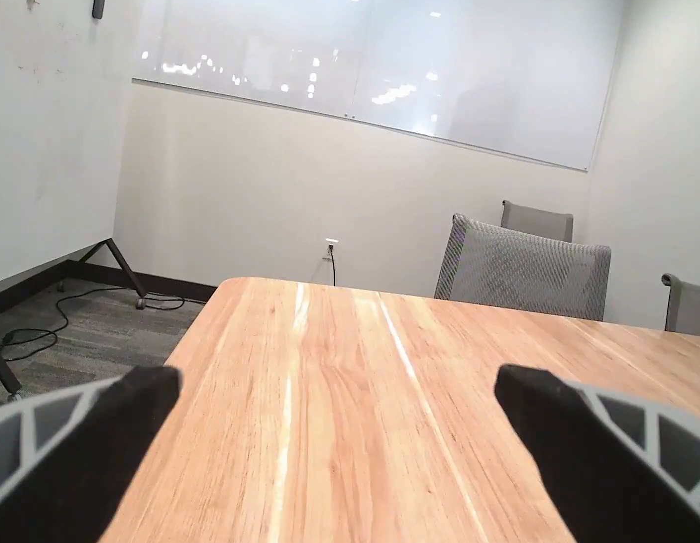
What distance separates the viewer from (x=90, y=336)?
7.324ft

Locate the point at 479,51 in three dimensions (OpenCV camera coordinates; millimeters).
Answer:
(766, -1284, 2710)

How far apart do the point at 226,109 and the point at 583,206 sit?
225.2 cm

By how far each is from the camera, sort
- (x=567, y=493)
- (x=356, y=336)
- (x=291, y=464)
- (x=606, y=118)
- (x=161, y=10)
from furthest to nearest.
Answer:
(x=606, y=118) → (x=161, y=10) → (x=356, y=336) → (x=291, y=464) → (x=567, y=493)

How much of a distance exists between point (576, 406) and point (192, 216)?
9.678 ft

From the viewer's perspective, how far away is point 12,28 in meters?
1.435

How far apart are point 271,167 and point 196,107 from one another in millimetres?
558

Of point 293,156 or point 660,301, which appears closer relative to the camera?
point 660,301

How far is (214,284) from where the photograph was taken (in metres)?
2.945

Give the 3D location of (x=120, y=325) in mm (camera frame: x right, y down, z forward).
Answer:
(-1179, 283, 2423)

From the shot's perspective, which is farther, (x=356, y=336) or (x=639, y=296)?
(x=639, y=296)

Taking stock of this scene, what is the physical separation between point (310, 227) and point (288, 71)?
3.020 ft

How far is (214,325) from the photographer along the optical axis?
2.275 feet

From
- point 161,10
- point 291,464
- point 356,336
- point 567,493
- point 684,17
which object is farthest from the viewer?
point 161,10

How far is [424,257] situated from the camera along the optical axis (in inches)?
116.95

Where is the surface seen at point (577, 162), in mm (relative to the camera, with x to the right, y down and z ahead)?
(1412, -666, 2885)

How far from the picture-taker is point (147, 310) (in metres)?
2.688

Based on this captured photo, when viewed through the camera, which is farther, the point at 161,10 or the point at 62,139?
the point at 161,10

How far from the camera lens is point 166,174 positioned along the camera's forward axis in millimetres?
2782

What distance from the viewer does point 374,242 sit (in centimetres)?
293.6

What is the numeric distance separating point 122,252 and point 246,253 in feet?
2.514

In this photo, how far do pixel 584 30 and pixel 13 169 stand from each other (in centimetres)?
307.8

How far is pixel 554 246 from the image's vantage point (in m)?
1.318
